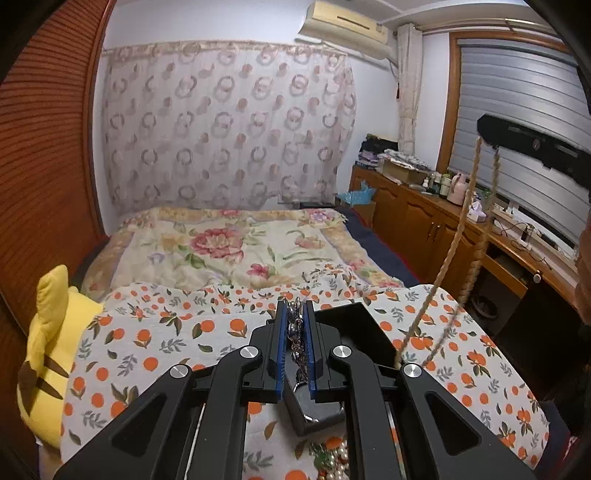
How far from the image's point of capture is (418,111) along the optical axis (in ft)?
5.498

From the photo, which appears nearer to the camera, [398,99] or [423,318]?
[423,318]

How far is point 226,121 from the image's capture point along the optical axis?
5.322ft

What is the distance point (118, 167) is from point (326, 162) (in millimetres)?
1957

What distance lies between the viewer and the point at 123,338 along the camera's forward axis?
0.769 ft

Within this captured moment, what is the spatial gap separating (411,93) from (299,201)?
1.594 m

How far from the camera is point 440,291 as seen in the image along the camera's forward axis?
1.391 feet

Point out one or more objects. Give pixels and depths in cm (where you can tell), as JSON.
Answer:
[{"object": "silver chain necklace", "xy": [296, 332]}, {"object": "floral bed", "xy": [240, 247], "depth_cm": 102.2}, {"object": "orange-print cloth", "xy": [148, 343], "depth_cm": 24.1}, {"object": "yellow plush toy", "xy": [48, 332]}, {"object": "black jewelry box", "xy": [355, 332], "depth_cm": 30.0}]

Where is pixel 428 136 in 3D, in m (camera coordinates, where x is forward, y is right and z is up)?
(1.665, 1.246, 1.076)

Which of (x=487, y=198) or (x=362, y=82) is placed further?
(x=362, y=82)

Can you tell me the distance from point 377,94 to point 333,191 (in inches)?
46.47

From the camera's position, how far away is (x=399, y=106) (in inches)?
68.86

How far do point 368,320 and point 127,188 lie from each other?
216.1 centimetres

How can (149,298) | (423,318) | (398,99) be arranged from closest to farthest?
1. (423,318)
2. (149,298)
3. (398,99)

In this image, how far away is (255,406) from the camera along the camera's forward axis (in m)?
0.204

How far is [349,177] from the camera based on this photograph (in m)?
2.260

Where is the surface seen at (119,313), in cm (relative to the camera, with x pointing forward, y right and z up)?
(32.8, -33.7, -11.9)

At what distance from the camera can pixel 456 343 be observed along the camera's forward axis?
0.977ft
